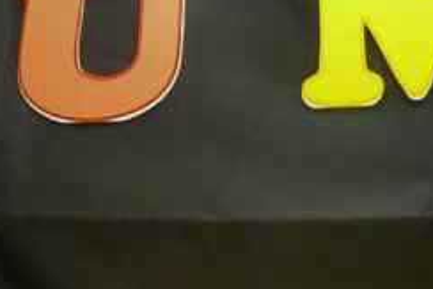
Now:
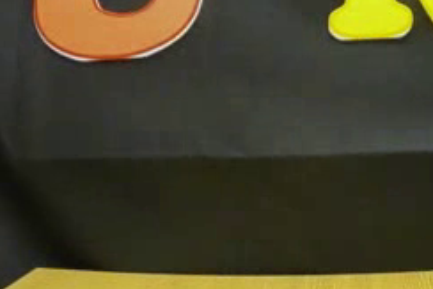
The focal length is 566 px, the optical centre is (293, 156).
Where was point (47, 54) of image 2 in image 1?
[29, 113]
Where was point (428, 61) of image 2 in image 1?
[397, 129]
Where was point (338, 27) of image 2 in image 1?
[310, 95]
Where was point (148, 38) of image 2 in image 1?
[127, 101]
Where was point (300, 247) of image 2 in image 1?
out of view
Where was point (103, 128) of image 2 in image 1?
[81, 187]
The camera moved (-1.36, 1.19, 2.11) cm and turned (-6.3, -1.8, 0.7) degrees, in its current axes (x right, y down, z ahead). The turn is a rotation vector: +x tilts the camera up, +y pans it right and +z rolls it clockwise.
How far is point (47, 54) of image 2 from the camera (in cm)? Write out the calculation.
Same point in image 1: (29, 113)
Lens distortion: too large to triangulate
Depth by eye ≈ 72.3 cm
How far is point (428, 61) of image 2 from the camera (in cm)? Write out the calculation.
Same point in image 1: (397, 129)
Lens distortion: too large to triangulate
Depth by eye ≈ 68.7 cm
